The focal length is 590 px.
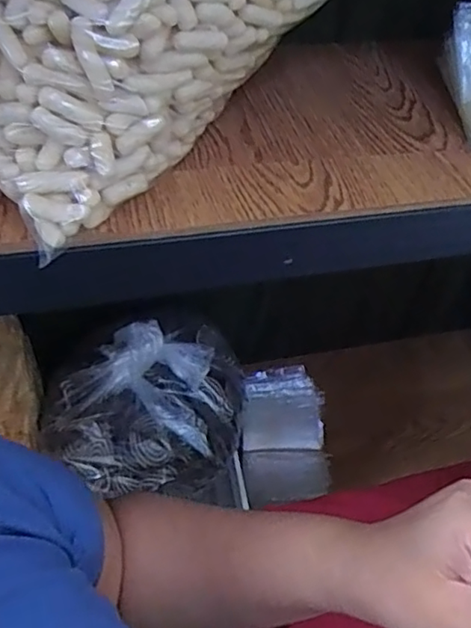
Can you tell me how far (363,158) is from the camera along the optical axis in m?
0.445

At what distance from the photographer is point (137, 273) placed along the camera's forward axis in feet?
1.287

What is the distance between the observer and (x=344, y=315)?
91.8 centimetres

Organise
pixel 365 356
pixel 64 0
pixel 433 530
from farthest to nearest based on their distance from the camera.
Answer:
pixel 365 356, pixel 64 0, pixel 433 530

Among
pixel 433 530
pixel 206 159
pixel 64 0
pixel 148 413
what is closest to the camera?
pixel 433 530

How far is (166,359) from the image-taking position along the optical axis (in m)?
0.669

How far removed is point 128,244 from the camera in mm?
377

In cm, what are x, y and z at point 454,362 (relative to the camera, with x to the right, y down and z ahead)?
(35.5, 7.9, 93.1)

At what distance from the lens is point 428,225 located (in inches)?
16.14

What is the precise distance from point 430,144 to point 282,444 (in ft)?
1.575

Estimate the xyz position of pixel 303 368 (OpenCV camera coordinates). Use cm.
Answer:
(9.8, 7.7, 84.5)

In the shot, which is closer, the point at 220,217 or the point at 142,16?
the point at 142,16

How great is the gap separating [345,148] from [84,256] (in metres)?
0.218

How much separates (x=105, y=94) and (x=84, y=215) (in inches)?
2.88

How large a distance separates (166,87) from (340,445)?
0.608 metres

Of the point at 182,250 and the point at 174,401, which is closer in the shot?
the point at 182,250

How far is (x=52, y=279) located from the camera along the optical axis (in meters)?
0.387

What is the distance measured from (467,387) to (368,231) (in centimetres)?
59.8

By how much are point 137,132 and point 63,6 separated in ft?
0.262

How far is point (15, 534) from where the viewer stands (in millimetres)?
240

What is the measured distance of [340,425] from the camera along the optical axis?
0.853 m

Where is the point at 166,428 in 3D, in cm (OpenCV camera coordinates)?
(-6.9, 11.7, 63.9)
